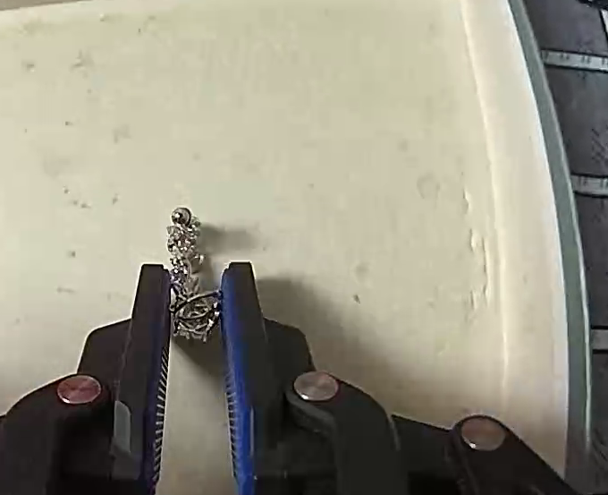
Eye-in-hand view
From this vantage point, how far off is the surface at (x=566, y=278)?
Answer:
about 104 millimeters
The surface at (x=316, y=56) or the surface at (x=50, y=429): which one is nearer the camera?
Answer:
the surface at (x=50, y=429)
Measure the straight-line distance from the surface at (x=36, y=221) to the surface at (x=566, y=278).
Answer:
about 135 millimeters
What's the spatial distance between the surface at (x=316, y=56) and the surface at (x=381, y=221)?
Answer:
about 55 millimeters
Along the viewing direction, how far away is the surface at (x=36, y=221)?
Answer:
about 142 millimeters
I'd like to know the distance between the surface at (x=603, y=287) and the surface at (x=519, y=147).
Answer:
about 46 millimeters
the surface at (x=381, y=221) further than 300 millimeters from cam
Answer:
no
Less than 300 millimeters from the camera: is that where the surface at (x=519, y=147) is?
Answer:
yes
